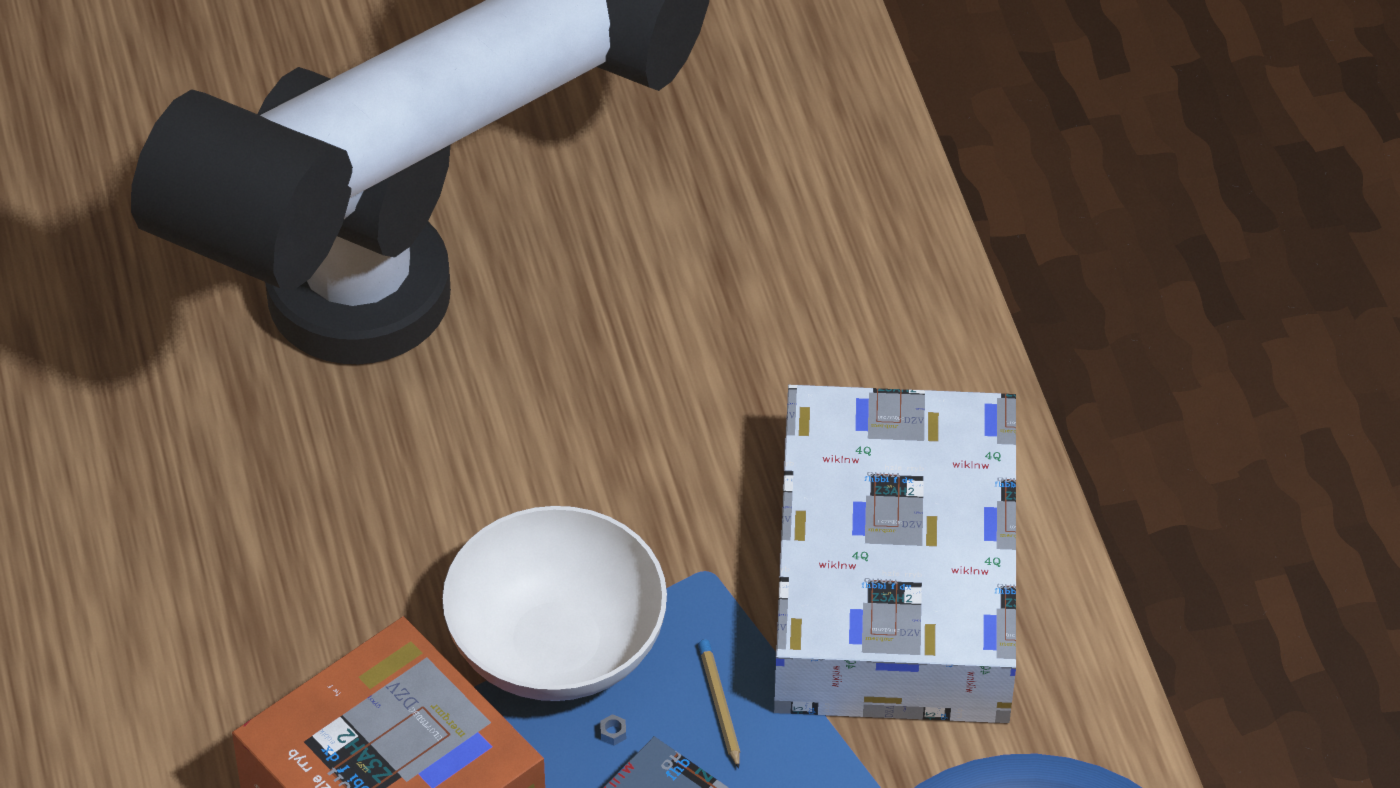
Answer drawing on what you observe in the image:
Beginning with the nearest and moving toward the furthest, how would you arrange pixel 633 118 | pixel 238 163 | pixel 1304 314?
pixel 238 163, pixel 633 118, pixel 1304 314

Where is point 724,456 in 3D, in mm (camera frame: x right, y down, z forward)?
(16, 42, 2711)

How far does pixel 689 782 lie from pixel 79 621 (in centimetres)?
42.2

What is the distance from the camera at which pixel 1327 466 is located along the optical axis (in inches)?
142.95

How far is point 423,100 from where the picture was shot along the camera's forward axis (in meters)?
2.593

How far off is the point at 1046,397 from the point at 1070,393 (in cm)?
2.3

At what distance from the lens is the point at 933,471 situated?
262.2 centimetres

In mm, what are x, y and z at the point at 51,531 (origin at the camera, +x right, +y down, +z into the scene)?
(-429, 91, 2670)

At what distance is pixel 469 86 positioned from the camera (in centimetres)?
261.6

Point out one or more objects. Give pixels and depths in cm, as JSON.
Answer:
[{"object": "pencil", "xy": [719, 700], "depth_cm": 258.1}, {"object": "bowl", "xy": [555, 602], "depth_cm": 263.1}]

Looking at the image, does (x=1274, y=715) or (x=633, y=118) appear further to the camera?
(x=1274, y=715)

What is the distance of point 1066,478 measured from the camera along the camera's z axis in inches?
106.37

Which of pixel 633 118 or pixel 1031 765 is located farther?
pixel 633 118

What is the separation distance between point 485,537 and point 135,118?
19.10 inches

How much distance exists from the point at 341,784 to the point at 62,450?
381 mm

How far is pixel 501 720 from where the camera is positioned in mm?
2494

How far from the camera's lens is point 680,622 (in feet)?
8.617

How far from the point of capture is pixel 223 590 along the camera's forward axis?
104.00 inches
